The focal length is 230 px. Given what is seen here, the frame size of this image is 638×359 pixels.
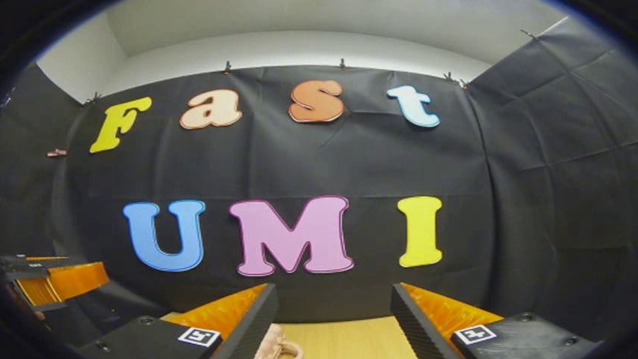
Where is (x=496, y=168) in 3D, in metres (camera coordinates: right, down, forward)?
(0.769, -0.095, 0.752)

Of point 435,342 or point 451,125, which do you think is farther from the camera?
point 451,125

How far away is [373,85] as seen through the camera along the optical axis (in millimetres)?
836

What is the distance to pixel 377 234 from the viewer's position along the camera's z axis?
70.4 cm

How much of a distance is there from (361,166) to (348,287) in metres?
0.458

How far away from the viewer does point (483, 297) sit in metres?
0.670

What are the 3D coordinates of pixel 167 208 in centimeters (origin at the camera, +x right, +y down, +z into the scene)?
(-54.5, 9.3, 66.6)

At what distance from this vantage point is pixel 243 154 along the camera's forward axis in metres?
0.727

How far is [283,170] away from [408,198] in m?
0.436

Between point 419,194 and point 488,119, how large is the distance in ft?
1.949

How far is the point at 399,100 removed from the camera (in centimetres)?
82.5

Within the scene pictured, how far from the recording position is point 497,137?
74.6cm

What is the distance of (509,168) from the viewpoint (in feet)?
2.263

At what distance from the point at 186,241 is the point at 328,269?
0.499 metres

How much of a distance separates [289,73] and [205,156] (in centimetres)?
49.3

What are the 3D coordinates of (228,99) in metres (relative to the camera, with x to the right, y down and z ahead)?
(-0.351, -0.368, 0.776)

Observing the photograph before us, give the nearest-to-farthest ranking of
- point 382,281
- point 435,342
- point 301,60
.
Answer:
point 435,342 → point 382,281 → point 301,60

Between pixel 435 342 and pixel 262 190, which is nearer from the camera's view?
pixel 435 342

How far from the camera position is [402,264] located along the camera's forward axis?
0.687 meters

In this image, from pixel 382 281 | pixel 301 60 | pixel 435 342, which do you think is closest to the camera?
pixel 435 342

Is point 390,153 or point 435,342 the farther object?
point 390,153

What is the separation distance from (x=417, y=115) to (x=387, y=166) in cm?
29.6

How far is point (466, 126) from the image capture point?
2.717 feet
